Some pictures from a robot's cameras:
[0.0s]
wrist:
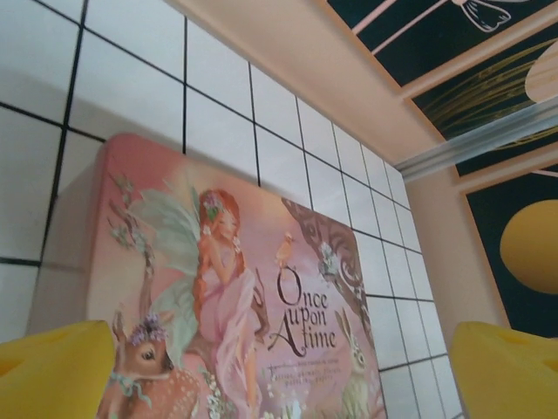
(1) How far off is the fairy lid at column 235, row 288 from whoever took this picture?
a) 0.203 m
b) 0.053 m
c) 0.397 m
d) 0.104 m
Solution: a
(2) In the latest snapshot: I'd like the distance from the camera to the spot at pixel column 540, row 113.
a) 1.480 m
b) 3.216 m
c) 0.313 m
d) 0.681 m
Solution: d
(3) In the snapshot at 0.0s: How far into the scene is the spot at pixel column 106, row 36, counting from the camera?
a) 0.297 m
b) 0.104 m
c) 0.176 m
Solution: a
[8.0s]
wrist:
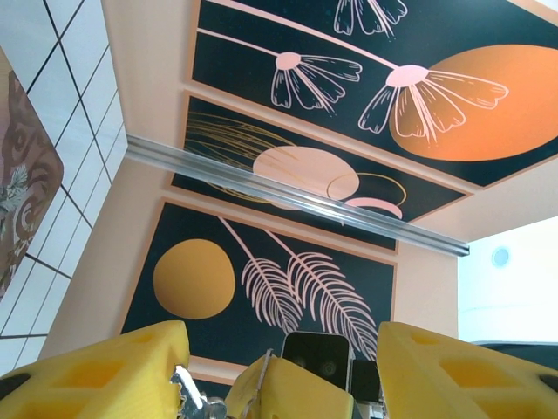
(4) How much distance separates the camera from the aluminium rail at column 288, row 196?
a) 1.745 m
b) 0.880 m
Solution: b
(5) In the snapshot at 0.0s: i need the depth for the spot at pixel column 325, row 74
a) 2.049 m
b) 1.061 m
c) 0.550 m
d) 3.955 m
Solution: c
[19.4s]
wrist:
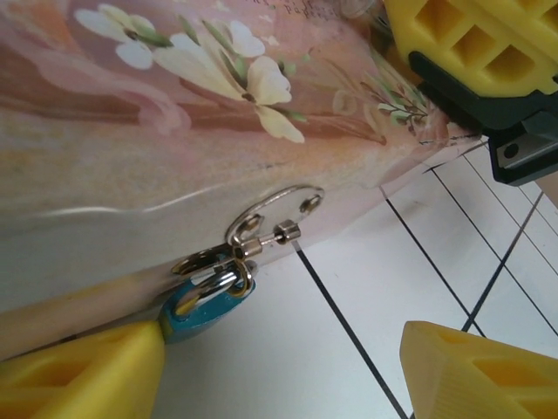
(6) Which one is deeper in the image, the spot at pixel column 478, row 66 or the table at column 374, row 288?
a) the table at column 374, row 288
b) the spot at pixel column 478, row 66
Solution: a
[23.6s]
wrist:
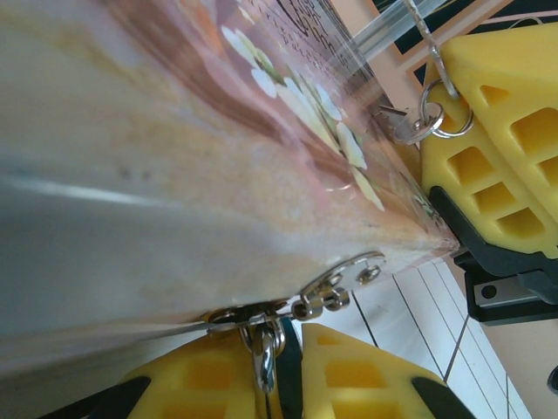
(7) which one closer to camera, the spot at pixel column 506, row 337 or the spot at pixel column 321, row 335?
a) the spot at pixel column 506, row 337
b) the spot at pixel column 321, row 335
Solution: b
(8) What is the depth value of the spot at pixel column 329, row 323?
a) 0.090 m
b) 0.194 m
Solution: b
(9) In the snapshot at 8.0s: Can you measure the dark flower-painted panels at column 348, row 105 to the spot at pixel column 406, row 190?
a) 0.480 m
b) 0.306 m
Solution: b
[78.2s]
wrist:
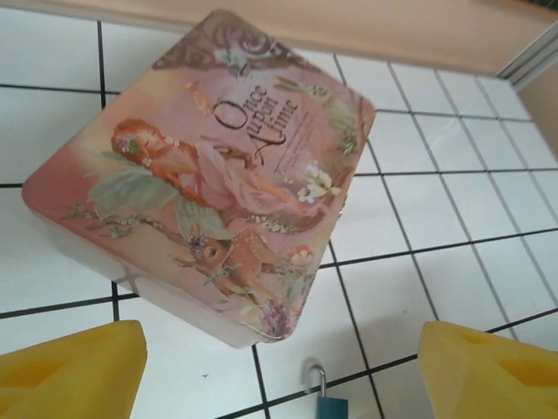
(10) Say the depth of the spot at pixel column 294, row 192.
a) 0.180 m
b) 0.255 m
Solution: b
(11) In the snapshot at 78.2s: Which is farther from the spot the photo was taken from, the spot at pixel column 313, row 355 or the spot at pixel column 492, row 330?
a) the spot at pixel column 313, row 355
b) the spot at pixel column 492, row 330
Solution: b
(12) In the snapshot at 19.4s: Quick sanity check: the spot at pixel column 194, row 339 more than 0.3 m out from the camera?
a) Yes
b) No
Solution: b
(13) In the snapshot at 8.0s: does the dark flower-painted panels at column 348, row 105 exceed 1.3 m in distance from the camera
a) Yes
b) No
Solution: b
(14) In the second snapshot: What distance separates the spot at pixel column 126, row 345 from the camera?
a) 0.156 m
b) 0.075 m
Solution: b
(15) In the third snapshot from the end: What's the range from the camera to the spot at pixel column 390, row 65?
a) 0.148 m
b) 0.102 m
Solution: b
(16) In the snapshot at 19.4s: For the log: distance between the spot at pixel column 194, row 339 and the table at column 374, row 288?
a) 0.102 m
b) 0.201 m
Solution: a
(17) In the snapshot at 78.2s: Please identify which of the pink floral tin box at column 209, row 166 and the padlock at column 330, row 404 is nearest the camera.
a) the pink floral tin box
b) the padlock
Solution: a
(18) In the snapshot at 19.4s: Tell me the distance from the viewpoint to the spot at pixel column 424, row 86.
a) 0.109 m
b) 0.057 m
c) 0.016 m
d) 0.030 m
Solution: a
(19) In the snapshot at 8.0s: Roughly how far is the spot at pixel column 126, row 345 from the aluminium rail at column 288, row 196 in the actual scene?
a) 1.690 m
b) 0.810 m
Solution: b
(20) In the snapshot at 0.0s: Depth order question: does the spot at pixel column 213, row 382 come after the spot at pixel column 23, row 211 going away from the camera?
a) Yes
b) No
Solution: b
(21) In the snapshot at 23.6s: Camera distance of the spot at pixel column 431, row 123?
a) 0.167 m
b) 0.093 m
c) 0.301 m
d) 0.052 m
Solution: b
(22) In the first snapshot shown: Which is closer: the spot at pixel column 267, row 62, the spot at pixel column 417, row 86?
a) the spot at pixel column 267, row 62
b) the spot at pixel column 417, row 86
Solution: a
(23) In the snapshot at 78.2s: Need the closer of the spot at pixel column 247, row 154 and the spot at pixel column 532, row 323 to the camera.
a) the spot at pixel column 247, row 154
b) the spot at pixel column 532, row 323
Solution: a
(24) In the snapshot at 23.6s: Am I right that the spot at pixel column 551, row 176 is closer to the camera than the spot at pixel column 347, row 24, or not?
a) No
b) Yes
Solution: b
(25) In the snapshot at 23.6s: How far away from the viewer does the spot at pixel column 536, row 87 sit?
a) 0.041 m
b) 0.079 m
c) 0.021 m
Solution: b
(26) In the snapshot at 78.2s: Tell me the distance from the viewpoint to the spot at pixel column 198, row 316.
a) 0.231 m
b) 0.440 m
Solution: a
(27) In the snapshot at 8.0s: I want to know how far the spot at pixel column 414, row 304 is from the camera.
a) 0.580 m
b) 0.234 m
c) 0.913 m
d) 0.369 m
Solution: c
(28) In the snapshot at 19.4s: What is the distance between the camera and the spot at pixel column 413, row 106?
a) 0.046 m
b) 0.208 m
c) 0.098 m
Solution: c
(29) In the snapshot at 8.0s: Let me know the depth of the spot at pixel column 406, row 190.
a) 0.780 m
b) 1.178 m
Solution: a
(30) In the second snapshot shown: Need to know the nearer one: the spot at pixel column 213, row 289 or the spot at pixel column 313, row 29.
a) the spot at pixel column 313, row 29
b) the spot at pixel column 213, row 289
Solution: a
